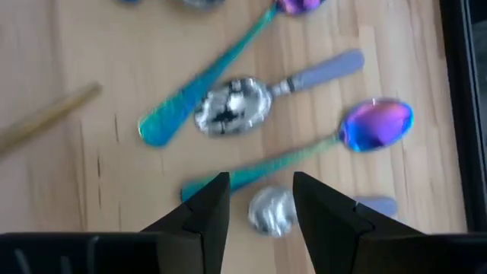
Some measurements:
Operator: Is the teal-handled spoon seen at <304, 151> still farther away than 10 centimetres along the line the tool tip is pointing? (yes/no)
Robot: No.
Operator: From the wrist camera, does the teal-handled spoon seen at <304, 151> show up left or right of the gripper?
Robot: right
